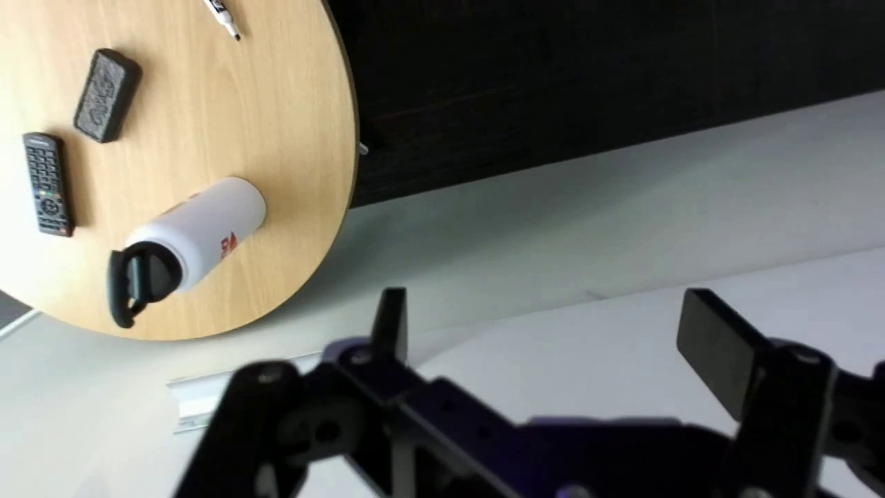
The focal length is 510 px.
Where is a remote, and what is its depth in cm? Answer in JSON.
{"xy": [48, 182], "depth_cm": 74.5}
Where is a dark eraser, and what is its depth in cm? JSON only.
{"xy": [104, 97], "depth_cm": 68.8}
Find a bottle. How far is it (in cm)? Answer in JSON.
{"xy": [215, 218], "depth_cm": 64.7}
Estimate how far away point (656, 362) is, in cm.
56.9
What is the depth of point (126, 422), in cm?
74.0
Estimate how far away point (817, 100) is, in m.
1.387
